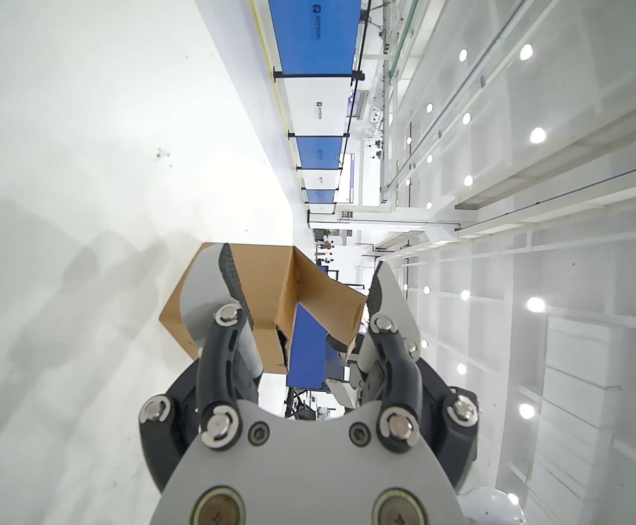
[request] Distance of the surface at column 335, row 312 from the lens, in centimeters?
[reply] Estimated at 19.4 centimeters.
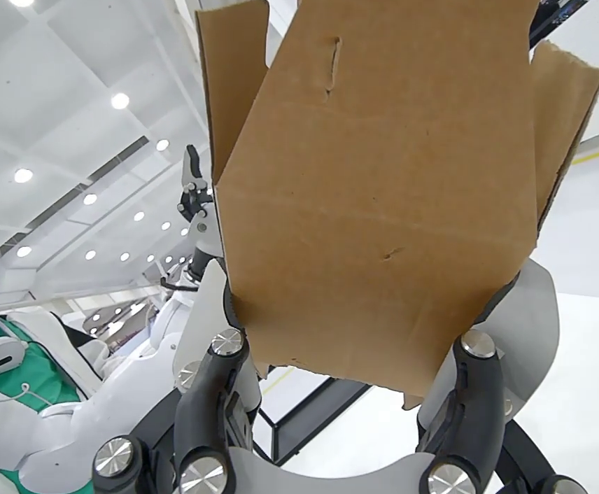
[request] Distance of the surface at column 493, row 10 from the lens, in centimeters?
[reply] Estimated at 6.7 centimeters.
